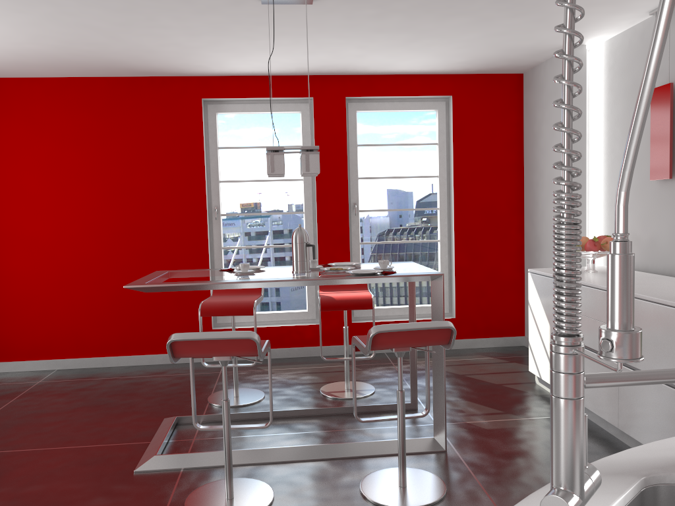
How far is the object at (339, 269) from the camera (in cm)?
349.7
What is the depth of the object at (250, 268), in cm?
373.1
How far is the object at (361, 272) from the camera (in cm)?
328.2
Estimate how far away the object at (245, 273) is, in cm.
351.8
